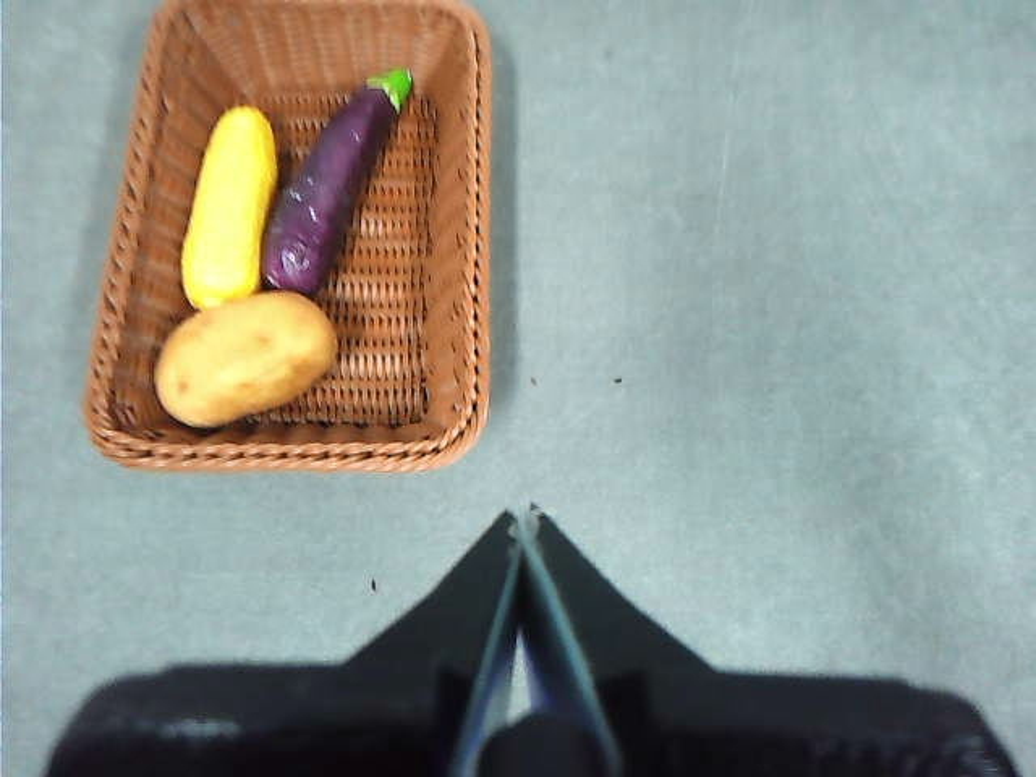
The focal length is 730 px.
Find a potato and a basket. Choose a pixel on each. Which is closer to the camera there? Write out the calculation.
Potato: pixel (243, 356), depth ≈ 36.3 cm
Basket: pixel (400, 405), depth ≈ 42.6 cm
Depths: 36.3 < 42.6
Closer: potato
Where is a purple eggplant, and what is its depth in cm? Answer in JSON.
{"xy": [311, 217], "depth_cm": 40.5}
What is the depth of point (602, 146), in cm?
50.3
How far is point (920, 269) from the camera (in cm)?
50.1
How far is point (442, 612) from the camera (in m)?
0.090
